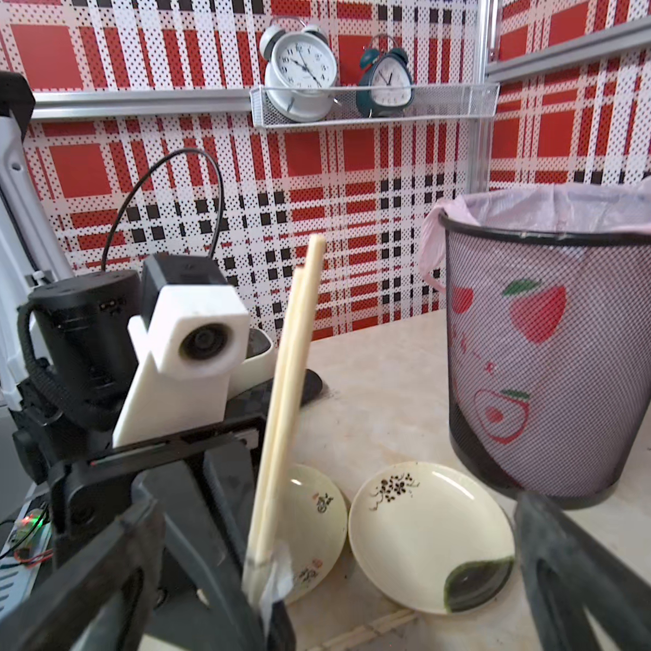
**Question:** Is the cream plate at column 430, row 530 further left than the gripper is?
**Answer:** no

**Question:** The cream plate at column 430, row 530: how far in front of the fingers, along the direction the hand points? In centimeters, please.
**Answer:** 17.6

